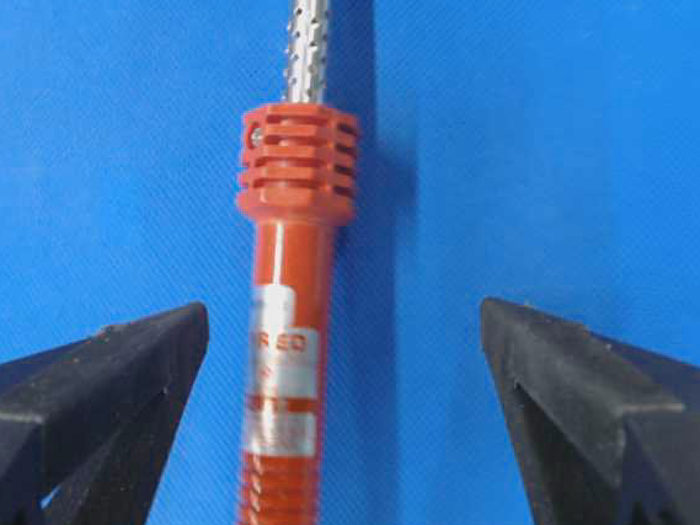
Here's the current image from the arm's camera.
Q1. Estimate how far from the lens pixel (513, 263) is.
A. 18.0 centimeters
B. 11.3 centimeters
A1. A.

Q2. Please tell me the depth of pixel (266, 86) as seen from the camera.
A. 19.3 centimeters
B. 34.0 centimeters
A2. A.

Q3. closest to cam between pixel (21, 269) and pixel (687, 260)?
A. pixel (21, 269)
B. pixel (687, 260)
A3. B.

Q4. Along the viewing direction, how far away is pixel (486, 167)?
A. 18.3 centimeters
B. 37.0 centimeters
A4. A.

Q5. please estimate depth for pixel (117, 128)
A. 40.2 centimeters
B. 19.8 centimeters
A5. B.

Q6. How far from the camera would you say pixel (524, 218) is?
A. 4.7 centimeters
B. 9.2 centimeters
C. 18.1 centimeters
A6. C.

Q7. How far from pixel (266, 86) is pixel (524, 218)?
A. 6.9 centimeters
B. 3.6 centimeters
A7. A.

